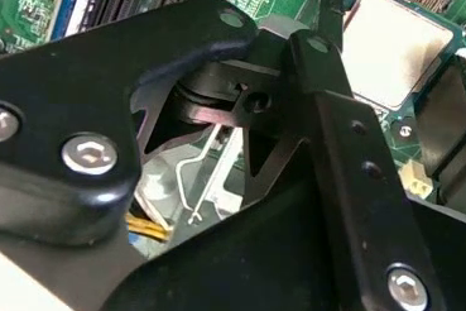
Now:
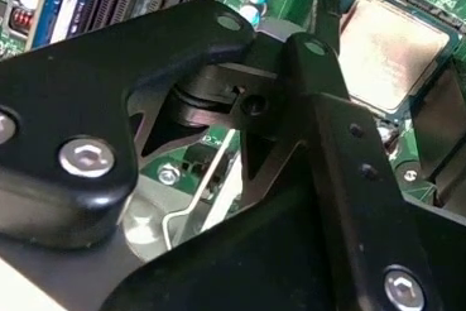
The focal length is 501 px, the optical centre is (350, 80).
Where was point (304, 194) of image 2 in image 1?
on the gripper
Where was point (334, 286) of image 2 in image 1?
on the gripper
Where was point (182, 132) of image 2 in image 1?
on the gripper
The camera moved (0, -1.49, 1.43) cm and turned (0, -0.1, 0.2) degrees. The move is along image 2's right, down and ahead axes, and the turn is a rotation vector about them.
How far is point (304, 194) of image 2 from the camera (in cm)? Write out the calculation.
Same point in image 1: it moves with the camera, so can't triangulate
Depth by eye ≈ 7.9 cm
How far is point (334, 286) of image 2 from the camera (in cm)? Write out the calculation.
Same point in image 1: it moves with the camera, so can't triangulate
Depth by eye ≈ 6.5 cm
